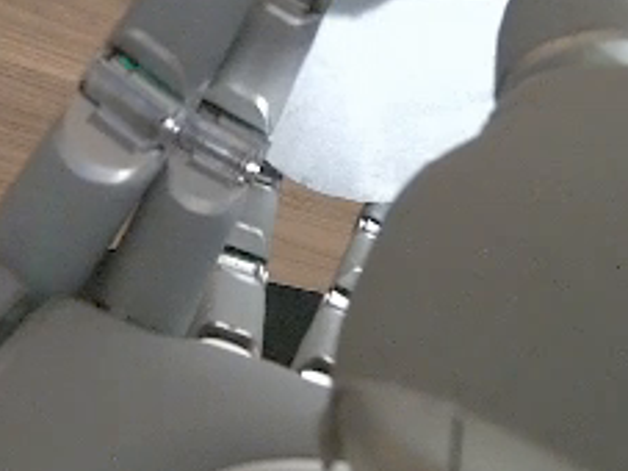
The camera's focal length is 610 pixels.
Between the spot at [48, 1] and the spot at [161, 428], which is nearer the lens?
The spot at [161, 428]
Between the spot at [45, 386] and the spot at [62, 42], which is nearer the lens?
The spot at [45, 386]
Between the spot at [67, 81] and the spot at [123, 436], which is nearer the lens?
The spot at [123, 436]
